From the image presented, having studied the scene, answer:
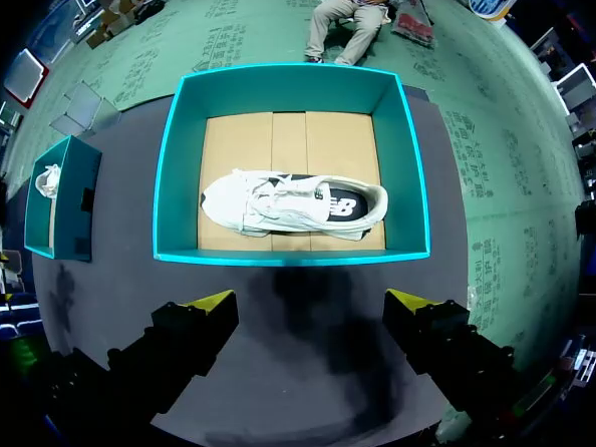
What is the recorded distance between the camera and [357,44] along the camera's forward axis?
98.8 cm

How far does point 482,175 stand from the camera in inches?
48.36

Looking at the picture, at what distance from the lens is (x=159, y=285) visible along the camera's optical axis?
1.195 ft

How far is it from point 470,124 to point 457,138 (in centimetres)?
32.5

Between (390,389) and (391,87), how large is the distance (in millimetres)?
631

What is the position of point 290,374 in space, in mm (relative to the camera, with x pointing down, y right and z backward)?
(305, -20, -351)

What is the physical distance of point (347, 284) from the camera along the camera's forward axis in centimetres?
37.3

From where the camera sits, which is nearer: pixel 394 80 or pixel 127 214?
pixel 394 80

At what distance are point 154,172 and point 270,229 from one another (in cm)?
32.0

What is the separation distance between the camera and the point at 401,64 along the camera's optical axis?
1314 mm

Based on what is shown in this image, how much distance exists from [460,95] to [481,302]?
1.880m

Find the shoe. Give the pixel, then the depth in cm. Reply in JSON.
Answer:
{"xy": [291, 202], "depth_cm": 28.5}

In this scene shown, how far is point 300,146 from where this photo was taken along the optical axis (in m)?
0.388

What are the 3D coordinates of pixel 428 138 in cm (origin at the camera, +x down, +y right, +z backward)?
(-20.2, 31.0, -40.9)

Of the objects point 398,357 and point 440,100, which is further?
point 440,100

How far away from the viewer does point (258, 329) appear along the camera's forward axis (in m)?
0.361

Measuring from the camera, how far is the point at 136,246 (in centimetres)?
37.0

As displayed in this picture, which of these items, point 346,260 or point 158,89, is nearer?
point 346,260
